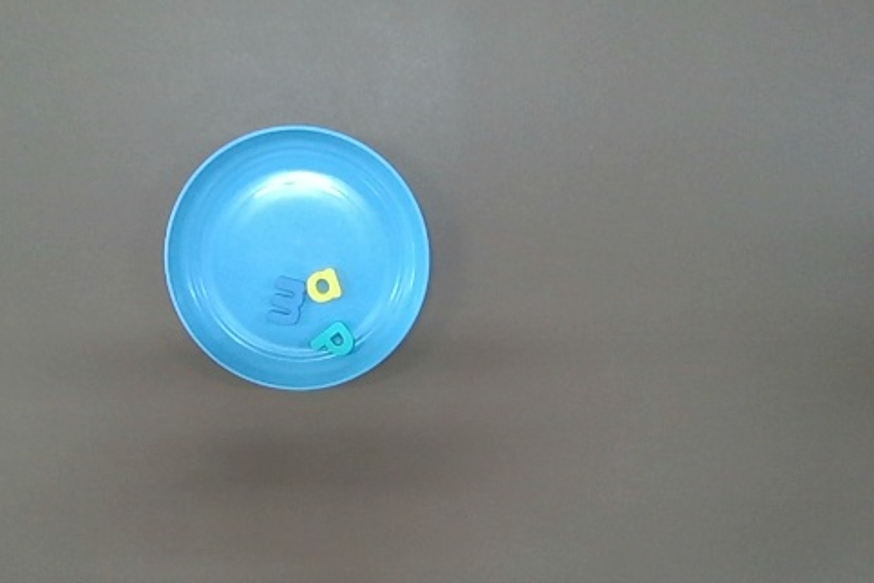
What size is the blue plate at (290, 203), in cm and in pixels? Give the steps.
Physical size ≈ 19.7 cm
Edges: (165, 258), (427, 258)
Size in pixels = 427 − 165 = 262 px
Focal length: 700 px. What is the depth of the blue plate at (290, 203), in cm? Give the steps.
Distance from the camera = focal length × physical size ÷ size in pixels = 700 × 19.7 ÷ 262 = 52.6 cm
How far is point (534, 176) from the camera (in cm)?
53.6
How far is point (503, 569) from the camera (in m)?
0.606
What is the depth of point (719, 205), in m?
0.542
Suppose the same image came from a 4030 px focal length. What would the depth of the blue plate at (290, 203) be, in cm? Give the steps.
Distance from the camera = focal length × physical size ÷ size in pixels = 4030 × 19.7 ÷ 262 = 303.0 cm
